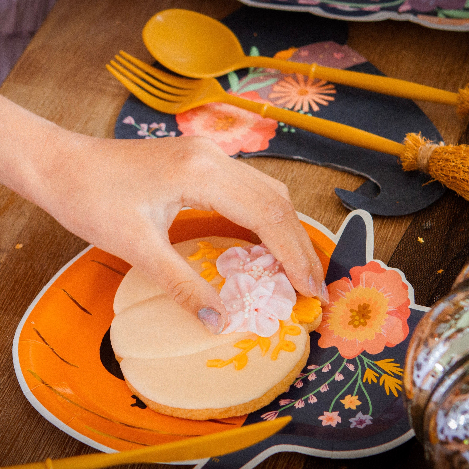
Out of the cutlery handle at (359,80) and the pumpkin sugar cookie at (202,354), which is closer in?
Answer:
the pumpkin sugar cookie
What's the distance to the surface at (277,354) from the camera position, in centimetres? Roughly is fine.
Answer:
around 22 centimetres
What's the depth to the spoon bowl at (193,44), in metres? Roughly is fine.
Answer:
around 0.32 metres
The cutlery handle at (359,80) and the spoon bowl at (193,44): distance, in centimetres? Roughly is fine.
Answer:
around 8 centimetres
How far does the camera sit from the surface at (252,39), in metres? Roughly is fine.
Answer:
around 0.33 metres
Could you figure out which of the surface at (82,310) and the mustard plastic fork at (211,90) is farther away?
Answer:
the mustard plastic fork at (211,90)
